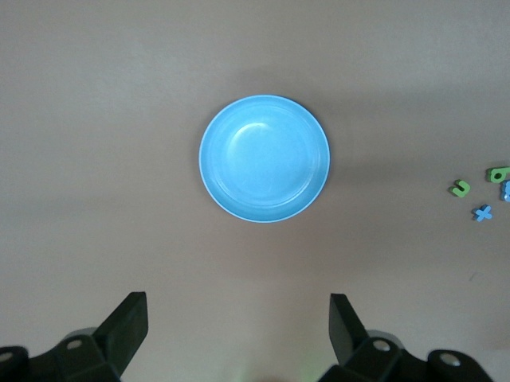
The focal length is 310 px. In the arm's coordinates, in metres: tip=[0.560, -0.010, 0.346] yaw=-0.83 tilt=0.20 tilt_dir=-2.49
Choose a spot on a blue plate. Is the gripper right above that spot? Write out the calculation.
Blue plate: pixel (264, 157)
Going straight down, the gripper lands at: (254, 171)
Error right in the image ≈ 0.017 m
Error up in the image ≈ 0.024 m
Image right, in the arm's axes = (cos(yaw), sin(yaw)) = (cos(-0.83), sin(-0.83)) = (0.675, -0.738)
Image up, in the arm's axes = (-sin(yaw), cos(yaw)) = (0.738, 0.675)
Move = error right × image right + error up × image up = 0.017 × (0.675, -0.738) + 0.024 × (0.738, 0.675) = (0.029, 0.004) m
New position = tip + move = (0.560, -0.010) + (0.029, 0.004) = (0.589, -0.006) m
Length of the move = √(0.029² + 0.004²) = 0.029 m
Lined up (within 0.02 m)? 0.029 ≥ 0.02, so no
